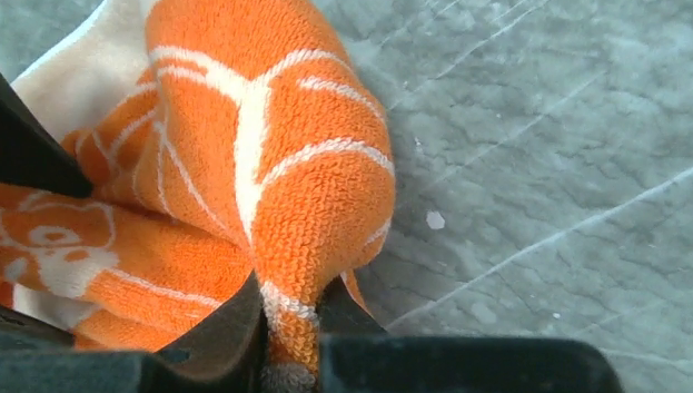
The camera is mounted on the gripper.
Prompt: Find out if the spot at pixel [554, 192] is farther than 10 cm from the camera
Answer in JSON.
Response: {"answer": true}

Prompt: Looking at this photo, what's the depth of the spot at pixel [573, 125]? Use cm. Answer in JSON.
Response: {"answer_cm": 17.2}

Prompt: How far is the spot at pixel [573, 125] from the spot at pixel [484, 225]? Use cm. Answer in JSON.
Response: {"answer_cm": 4.6}

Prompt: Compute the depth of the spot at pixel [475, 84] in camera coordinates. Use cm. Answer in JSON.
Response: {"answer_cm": 18.2}

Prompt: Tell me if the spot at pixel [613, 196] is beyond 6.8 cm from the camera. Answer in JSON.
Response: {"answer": true}

